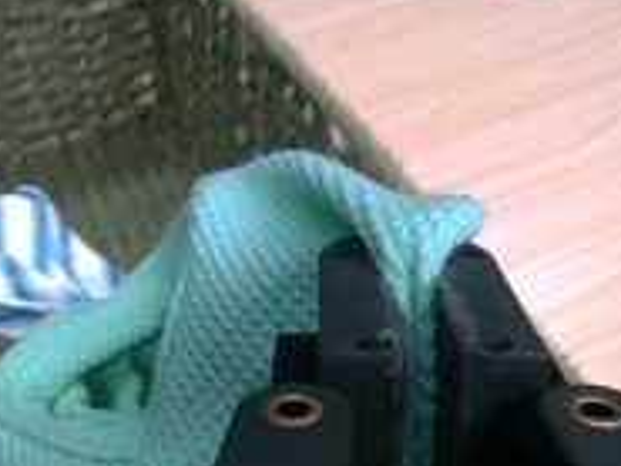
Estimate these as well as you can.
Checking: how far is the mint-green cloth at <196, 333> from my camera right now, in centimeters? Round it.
Maybe 13 cm.
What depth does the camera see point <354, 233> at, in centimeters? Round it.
It's roughly 12 cm from the lens.
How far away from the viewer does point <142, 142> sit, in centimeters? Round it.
That's 35 cm.
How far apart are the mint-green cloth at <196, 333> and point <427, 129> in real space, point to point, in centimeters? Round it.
approx 29 cm
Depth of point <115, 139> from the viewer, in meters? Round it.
About 0.35 m from the camera.
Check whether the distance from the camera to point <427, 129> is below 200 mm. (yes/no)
no
